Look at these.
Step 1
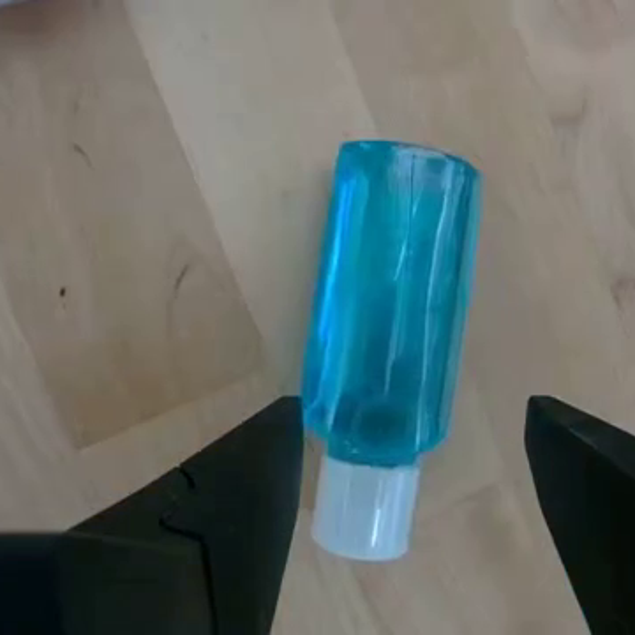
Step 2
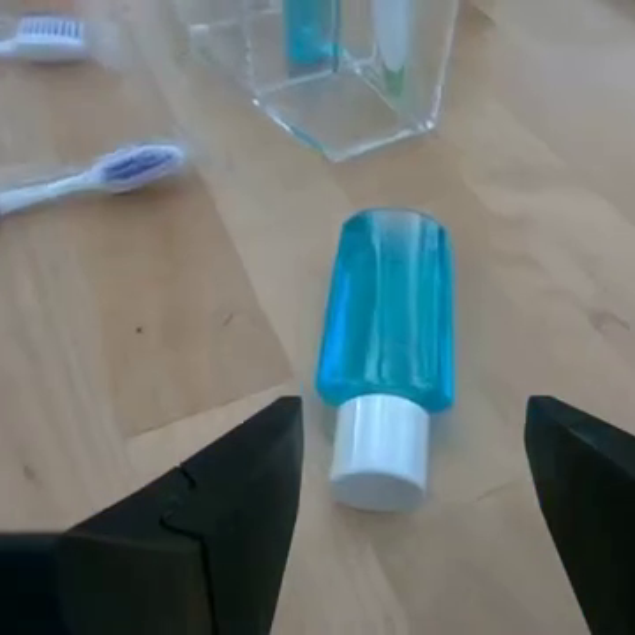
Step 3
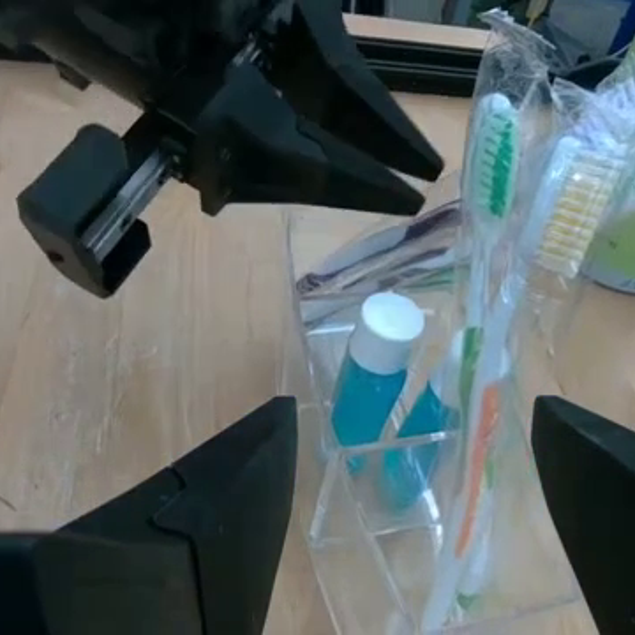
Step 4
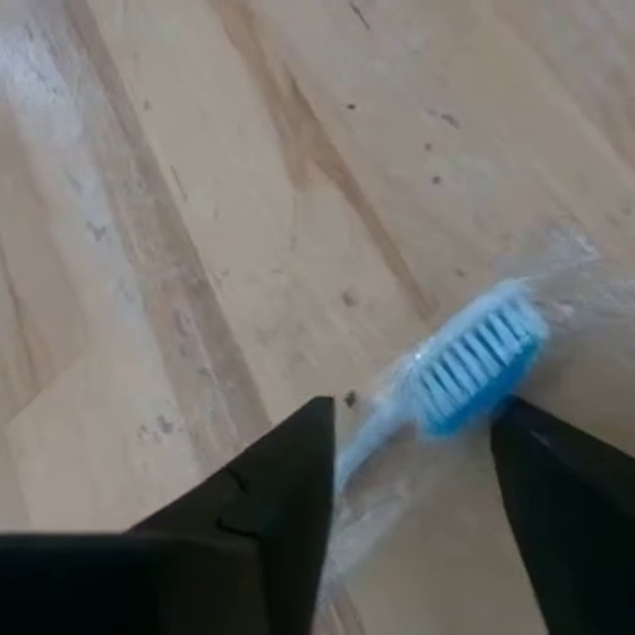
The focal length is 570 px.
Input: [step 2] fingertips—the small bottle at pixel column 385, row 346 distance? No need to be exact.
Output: 3 cm.
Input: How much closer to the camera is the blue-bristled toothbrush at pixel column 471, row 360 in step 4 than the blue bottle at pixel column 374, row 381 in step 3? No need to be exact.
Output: 9 cm.
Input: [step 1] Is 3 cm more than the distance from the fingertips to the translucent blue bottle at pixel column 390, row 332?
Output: Yes.
